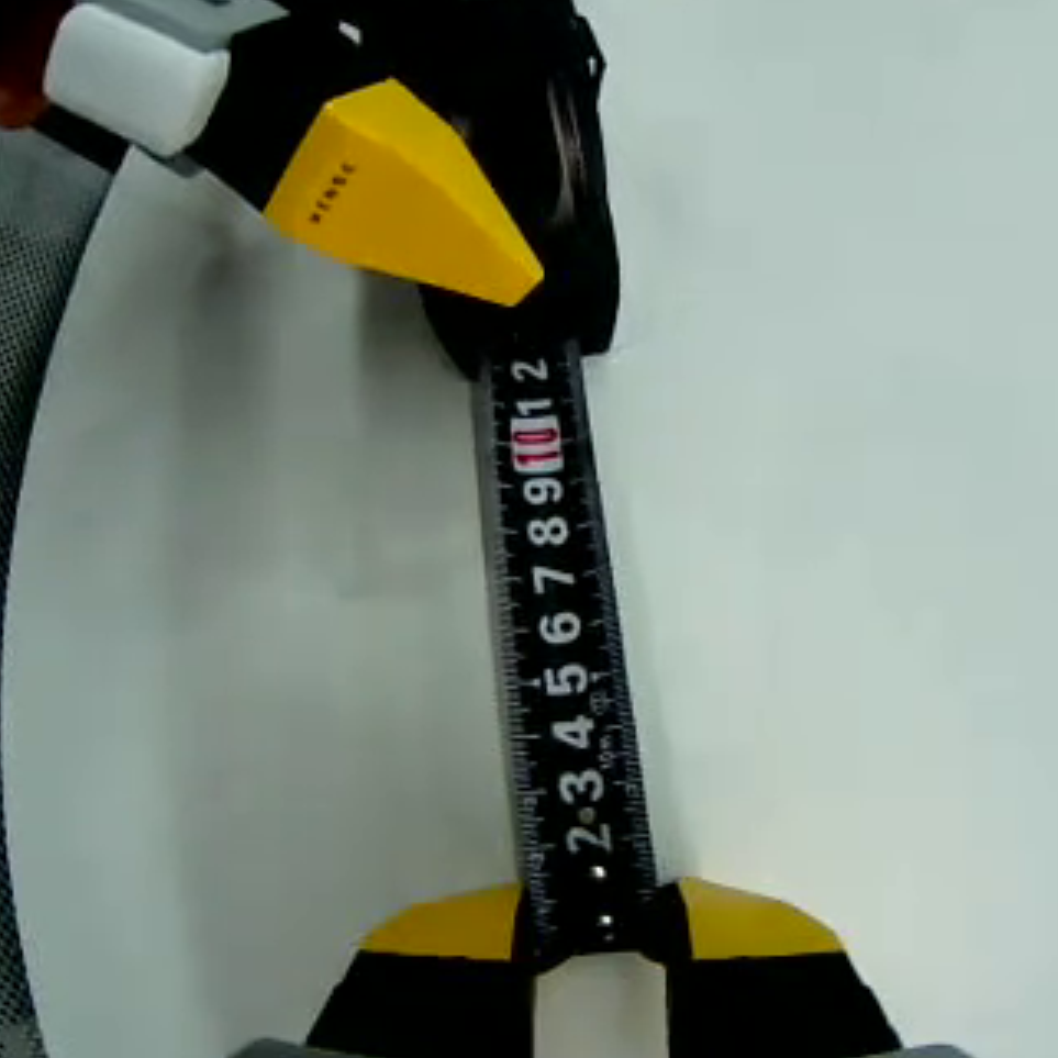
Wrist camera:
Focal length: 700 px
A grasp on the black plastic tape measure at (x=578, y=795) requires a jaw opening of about 0.022 m.
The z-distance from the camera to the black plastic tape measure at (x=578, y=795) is 0.116 m.
